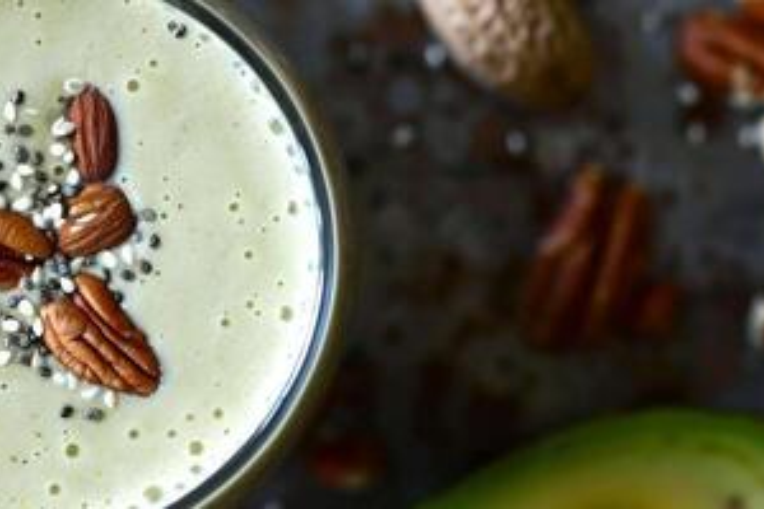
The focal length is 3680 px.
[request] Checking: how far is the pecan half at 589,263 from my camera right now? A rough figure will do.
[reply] 64 centimeters
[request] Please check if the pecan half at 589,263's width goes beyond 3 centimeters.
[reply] no
